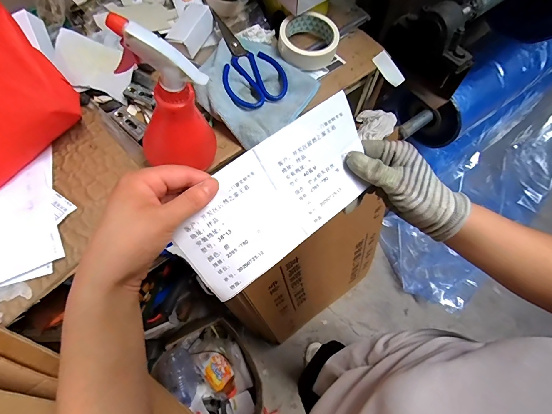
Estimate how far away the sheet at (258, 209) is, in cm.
28.5
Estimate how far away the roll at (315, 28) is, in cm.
49.7
